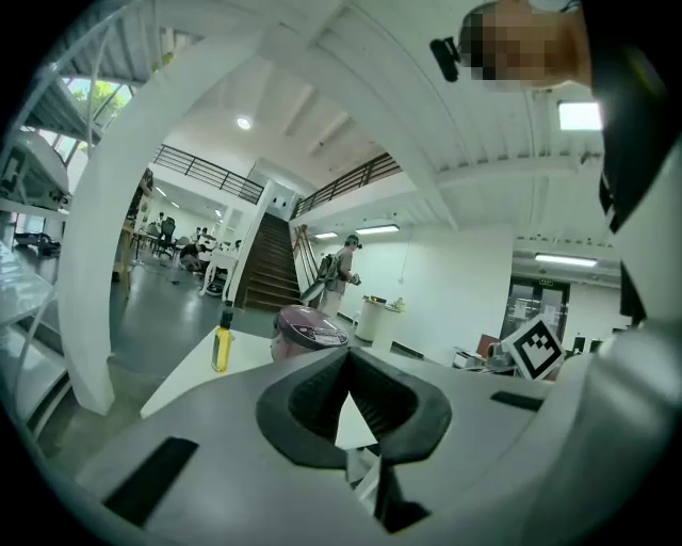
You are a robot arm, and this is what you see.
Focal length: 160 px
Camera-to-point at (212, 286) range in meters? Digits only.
2.43

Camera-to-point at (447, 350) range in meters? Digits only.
2.18

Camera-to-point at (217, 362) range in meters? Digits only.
0.37

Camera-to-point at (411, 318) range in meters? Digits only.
2.82

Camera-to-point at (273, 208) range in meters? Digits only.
7.48

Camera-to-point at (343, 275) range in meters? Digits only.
2.22

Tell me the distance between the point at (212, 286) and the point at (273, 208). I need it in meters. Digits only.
6.26

